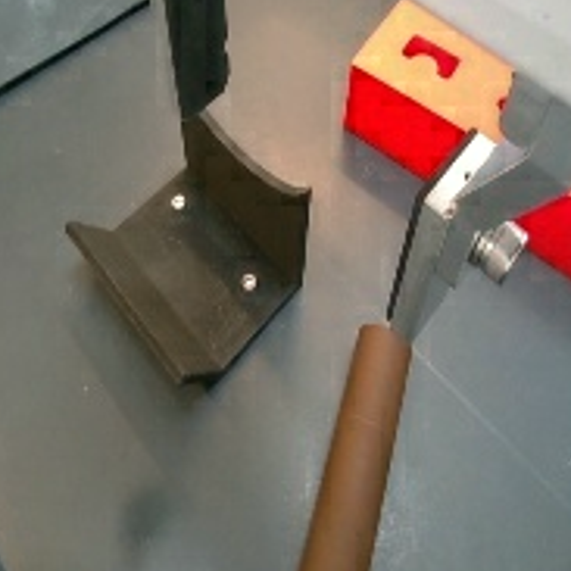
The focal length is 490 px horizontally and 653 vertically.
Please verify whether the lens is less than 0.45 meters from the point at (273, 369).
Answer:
Yes.
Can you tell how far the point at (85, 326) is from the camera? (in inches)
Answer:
12.8 inches.
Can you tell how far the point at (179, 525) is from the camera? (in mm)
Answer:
272 millimeters.
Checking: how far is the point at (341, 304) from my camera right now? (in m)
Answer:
0.340 meters.
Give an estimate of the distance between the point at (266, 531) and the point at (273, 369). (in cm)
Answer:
7.6 centimeters.
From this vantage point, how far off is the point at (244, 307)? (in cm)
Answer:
32.7 centimeters.
